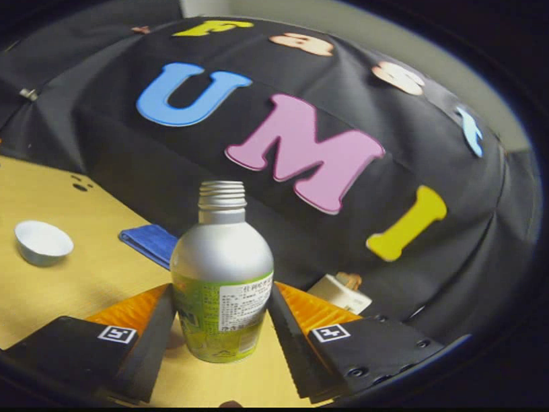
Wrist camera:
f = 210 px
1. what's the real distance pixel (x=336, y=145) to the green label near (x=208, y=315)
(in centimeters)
48.7
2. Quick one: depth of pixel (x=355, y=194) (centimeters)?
49.1
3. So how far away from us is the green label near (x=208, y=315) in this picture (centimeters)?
9.7
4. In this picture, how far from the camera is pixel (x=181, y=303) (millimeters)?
101
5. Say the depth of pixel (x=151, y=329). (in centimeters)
6.6
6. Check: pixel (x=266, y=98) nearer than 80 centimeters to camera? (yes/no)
yes
